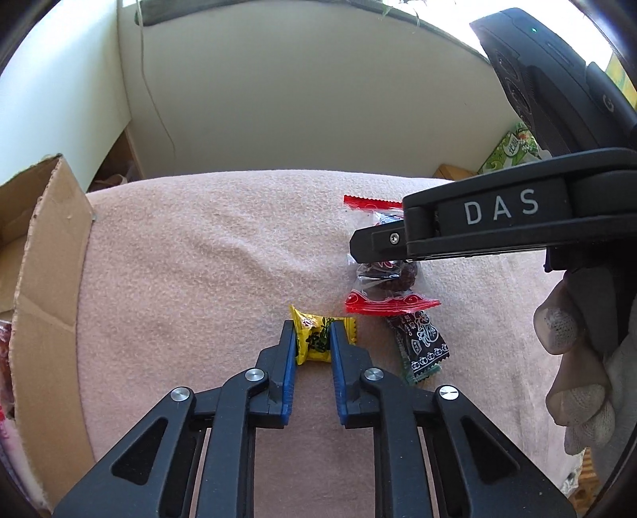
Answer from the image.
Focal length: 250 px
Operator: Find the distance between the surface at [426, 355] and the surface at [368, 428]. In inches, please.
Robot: 1.9 in
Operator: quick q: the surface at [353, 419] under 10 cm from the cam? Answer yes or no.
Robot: yes
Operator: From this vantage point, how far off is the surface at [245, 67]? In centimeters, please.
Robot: 38.7 cm
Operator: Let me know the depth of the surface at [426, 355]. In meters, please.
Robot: 0.116 m
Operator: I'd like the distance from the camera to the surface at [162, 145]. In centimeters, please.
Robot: 49.8 cm
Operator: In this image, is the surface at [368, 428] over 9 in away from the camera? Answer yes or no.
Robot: no
